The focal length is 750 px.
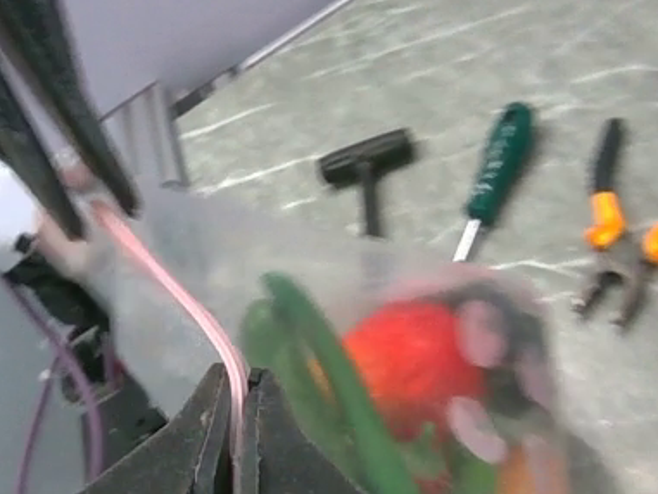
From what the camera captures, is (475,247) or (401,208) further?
(401,208)

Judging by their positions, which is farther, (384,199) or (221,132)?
(221,132)

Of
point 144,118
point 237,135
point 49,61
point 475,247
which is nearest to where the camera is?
point 49,61

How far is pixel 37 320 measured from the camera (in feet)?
2.119

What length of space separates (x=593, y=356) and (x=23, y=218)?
352mm

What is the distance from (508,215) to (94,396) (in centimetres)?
33.9

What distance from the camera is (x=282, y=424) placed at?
0.351 feet

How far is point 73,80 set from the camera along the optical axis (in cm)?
17.4

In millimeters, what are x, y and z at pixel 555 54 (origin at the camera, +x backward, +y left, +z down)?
(-560, -161, -138)

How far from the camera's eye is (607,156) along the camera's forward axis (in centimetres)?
48.2

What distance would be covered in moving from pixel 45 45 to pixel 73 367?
1.489 feet

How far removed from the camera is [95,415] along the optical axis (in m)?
0.558

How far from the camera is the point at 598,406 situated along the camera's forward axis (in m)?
0.412

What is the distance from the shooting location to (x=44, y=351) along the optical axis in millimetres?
638

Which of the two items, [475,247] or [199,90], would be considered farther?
[199,90]

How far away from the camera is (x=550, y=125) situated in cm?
52.8

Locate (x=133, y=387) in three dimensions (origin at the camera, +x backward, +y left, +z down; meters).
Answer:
(-0.560, 0.150, 0.108)

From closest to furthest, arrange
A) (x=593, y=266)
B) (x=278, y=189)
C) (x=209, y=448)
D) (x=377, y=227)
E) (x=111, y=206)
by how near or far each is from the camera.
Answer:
1. (x=209, y=448)
2. (x=111, y=206)
3. (x=593, y=266)
4. (x=377, y=227)
5. (x=278, y=189)

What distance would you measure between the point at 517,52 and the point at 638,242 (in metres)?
0.195

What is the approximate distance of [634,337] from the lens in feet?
1.387

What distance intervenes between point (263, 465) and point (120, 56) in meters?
0.724

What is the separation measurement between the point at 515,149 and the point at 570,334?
5.28 inches

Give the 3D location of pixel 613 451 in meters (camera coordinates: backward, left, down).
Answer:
(-0.395, -0.147, 0.107)
